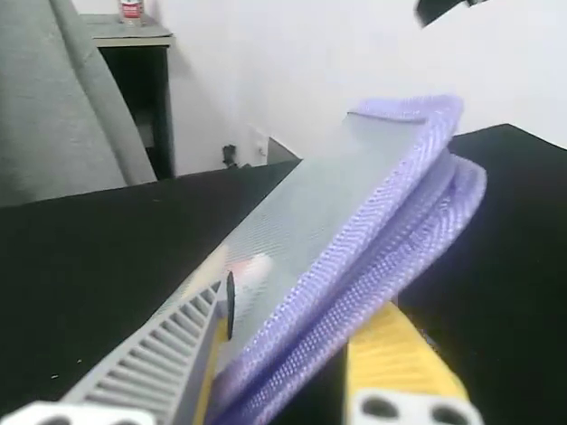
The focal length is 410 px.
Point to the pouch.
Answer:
(346, 240)

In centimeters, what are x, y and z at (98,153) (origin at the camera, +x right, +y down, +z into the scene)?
(-28.7, -9.2, 63.0)

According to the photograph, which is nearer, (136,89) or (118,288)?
(118,288)

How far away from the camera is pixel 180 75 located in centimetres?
147.8

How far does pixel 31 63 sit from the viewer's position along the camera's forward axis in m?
0.521

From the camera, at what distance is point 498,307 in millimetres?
327

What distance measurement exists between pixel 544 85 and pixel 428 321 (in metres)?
0.533

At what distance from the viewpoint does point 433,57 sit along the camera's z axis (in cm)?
79.6

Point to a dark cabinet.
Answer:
(138,78)

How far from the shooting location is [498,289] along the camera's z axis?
344mm

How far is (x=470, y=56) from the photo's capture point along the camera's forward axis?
2.413 ft

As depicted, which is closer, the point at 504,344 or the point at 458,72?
the point at 504,344

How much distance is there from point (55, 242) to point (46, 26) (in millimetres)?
330

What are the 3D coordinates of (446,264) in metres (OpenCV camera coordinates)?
(0.143, 0.046, 0.366)

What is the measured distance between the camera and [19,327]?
0.940ft

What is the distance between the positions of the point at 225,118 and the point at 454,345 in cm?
141.0

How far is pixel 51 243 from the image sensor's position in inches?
14.50

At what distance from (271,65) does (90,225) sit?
0.971 meters

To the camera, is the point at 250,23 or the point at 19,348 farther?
the point at 250,23
